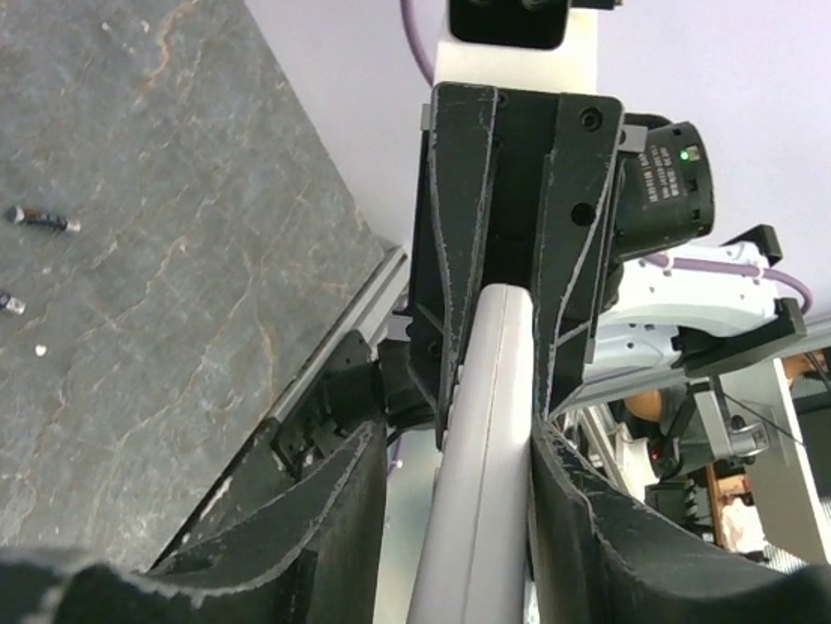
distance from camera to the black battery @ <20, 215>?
approx. 0.401 meters
